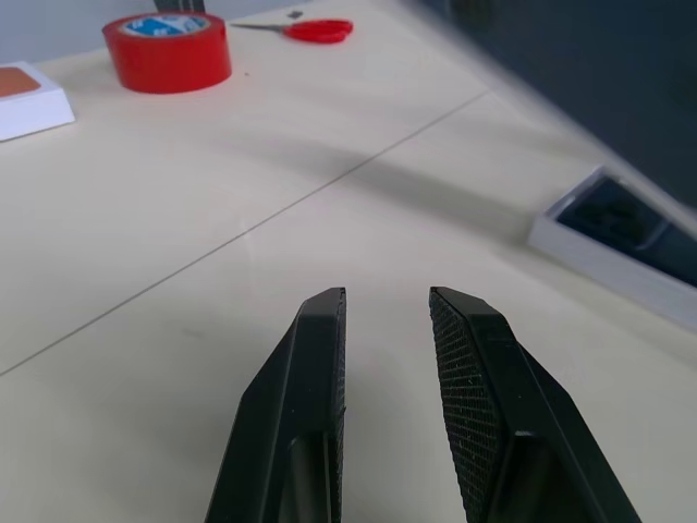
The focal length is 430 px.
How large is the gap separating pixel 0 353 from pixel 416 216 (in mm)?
209

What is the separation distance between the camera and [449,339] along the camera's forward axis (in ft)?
0.275

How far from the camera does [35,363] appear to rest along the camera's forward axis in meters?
0.173

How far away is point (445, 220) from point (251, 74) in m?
0.284

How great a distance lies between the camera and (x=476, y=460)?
0.221 ft

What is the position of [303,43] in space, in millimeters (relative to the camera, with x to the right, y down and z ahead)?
(-53, -260, 505)

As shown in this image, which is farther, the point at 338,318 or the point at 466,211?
the point at 466,211

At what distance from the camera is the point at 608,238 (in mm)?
206

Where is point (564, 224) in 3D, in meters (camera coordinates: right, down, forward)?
(0.107, -0.019, 0.212)

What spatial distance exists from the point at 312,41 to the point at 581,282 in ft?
1.418

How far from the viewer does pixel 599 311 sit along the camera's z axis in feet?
0.651

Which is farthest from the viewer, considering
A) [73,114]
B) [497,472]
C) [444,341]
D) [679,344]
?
[73,114]

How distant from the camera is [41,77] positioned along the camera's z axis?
1.100 ft

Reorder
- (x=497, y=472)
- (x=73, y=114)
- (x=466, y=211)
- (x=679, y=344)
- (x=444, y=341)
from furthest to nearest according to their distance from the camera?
(x=73, y=114) → (x=466, y=211) → (x=679, y=344) → (x=444, y=341) → (x=497, y=472)

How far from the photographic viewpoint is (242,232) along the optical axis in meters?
0.238

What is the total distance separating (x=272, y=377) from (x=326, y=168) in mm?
236

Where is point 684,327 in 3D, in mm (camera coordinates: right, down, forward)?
(151, 29, 191)

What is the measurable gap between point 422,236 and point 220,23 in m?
0.309

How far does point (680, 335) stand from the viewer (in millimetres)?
188

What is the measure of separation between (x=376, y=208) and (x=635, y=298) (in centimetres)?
14.0

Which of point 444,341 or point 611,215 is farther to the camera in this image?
point 611,215

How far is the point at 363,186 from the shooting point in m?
0.274

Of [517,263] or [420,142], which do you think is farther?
[420,142]
